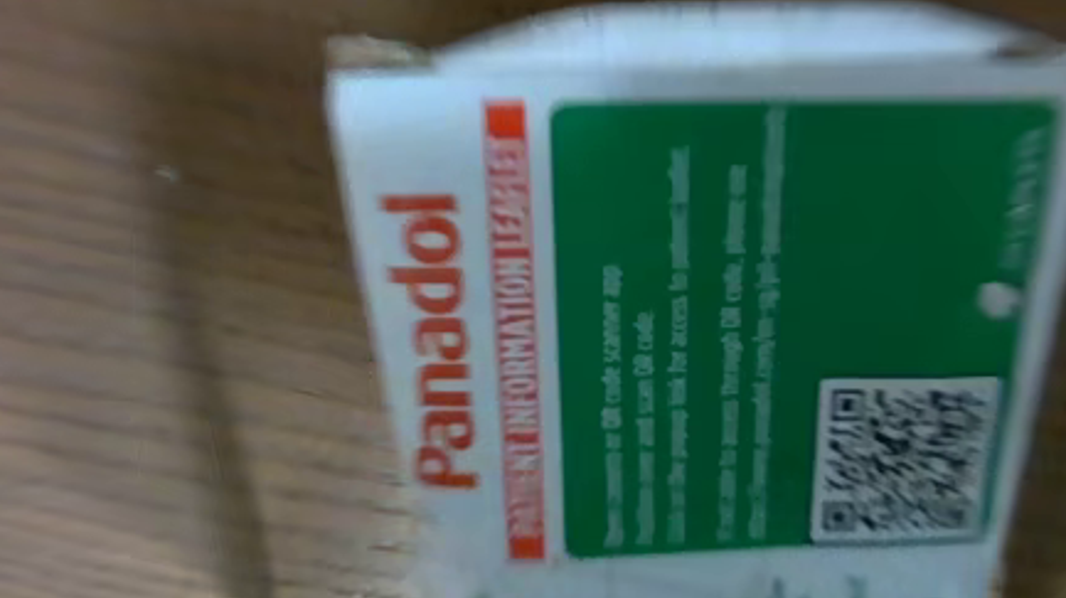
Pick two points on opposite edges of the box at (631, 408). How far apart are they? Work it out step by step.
Physical span ≈ 4.7 cm
Edge pixels: (390, 408), (1035, 408)
Apparent span = 1035 - 390 = 645 px
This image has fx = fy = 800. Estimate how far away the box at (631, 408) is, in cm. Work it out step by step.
Distance = focal length * physical span / apparent span = 800 * 4.7 / 645 = 5.8 cm
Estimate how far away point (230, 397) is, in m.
0.093
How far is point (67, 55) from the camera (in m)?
0.080
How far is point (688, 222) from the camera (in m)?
0.054
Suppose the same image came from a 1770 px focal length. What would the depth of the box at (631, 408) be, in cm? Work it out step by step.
Distance = focal length * physical span / apparent span = 1770 * 4.7 / 645 = 12.9 cm
